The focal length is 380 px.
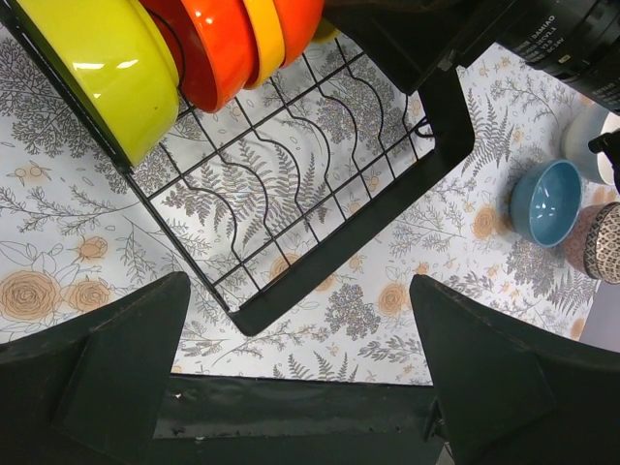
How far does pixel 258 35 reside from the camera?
0.703 ft

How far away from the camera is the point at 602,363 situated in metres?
0.06

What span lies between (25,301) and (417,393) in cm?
46.2

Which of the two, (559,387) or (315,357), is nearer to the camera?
(559,387)

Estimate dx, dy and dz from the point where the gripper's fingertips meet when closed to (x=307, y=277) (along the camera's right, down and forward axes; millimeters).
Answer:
(6, 20, 201)

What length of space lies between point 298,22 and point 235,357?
29.5 cm

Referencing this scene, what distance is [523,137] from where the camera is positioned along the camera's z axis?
50.3 cm

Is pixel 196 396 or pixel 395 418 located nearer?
pixel 196 396

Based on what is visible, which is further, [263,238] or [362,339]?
[362,339]

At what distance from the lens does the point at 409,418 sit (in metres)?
0.52

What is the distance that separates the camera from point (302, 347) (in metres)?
0.41

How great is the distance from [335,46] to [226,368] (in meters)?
0.33

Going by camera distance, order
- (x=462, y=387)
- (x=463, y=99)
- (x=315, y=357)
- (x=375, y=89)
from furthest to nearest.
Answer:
(x=315, y=357), (x=375, y=89), (x=463, y=99), (x=462, y=387)

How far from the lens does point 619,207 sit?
531 millimetres

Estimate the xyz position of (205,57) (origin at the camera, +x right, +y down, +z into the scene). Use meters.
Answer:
(-0.052, -0.096, 0.204)

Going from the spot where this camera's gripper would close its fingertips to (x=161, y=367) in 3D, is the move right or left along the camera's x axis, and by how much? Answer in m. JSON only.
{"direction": "left", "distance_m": 0.044}

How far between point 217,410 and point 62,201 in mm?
241

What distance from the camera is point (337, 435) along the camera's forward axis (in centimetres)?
46.0

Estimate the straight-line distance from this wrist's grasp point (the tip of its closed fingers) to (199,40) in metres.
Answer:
0.14

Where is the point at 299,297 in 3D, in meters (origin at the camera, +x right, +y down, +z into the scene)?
(-0.002, 0.055, 0.336)

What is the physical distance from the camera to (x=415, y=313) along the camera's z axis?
0.476 feet

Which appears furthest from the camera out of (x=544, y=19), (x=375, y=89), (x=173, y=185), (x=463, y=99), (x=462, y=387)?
(x=375, y=89)

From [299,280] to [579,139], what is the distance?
0.44m

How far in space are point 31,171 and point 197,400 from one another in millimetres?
244

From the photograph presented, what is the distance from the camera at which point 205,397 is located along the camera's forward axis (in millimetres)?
368

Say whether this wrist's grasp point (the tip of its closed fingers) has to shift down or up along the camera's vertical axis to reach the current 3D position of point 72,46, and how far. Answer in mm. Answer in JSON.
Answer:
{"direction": "up", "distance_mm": 102}

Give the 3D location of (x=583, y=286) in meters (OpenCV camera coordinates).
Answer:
(0.497, 0.089, 0.664)
